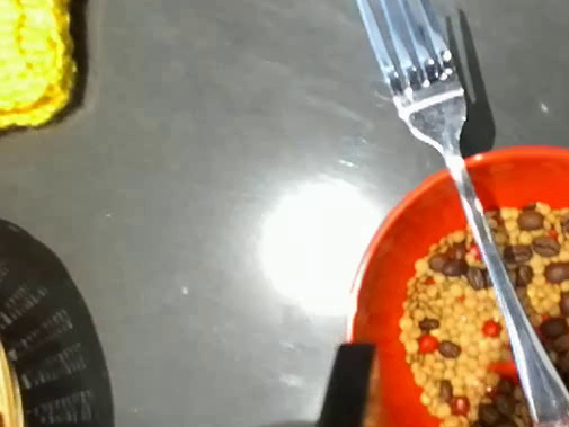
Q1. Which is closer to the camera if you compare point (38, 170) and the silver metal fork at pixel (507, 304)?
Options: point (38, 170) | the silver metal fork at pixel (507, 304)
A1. the silver metal fork at pixel (507, 304)

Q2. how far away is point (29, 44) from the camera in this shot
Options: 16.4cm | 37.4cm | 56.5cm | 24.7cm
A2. 37.4cm

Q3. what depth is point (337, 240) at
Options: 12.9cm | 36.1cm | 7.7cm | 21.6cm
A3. 36.1cm

